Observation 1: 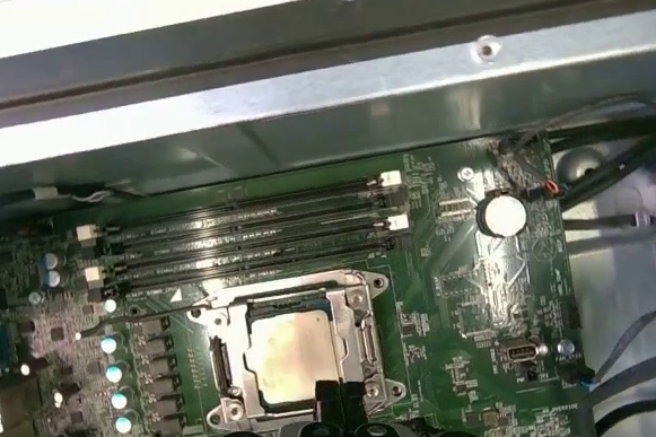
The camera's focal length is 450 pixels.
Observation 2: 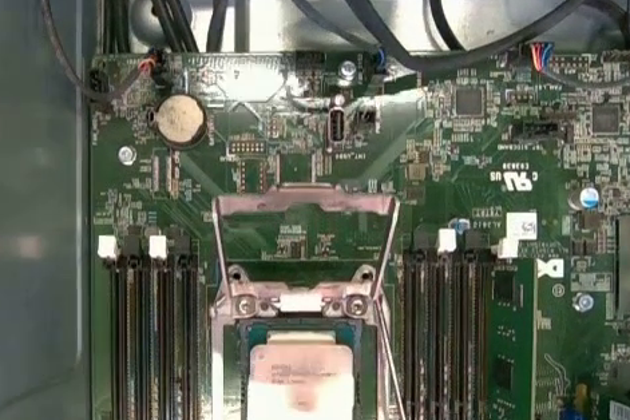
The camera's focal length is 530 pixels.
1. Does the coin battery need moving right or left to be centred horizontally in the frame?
right
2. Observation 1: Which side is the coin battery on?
right
